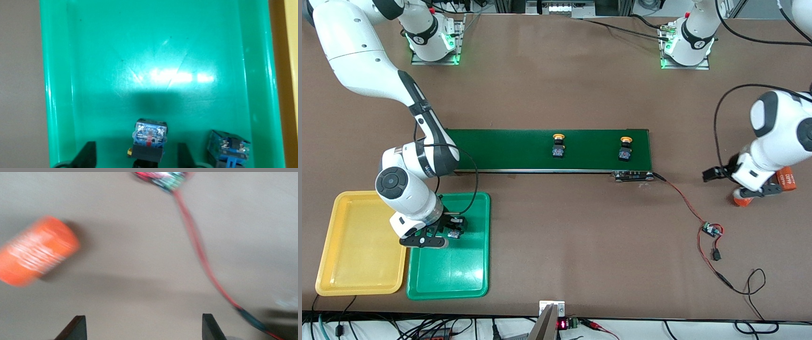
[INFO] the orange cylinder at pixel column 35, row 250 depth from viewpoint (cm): 21.6
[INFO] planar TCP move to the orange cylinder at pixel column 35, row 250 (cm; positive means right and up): [-12.5, 5.1]
